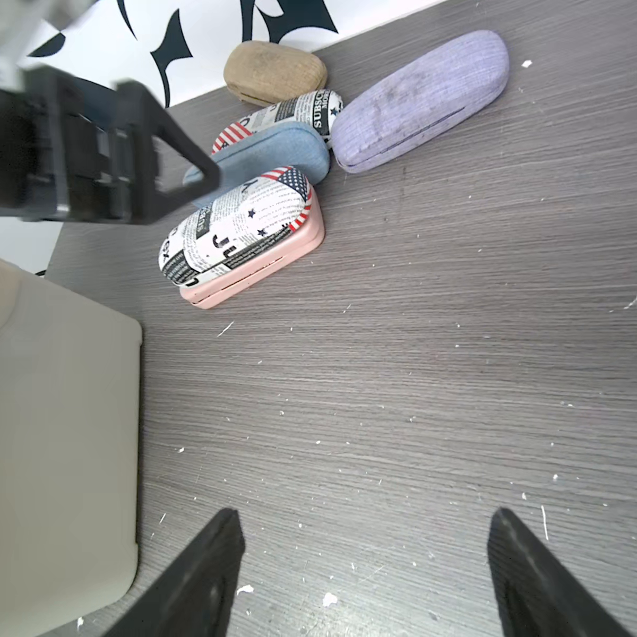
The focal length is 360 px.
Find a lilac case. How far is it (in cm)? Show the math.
Position in the image: (450, 83)
Edges: (401, 68), (439, 133)
Apparent span = sqrt((439 - 401)**2 + (133 - 68)**2) = 75 px
Actual span ~ 6.1 cm
Distance = focal length * actual span / apparent span = 360 * 6.1 / 75 = 29.3 cm
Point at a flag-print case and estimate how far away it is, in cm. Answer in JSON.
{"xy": [259, 226], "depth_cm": 29.9}
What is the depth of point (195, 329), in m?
0.389
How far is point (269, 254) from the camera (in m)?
0.330
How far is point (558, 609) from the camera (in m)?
0.064
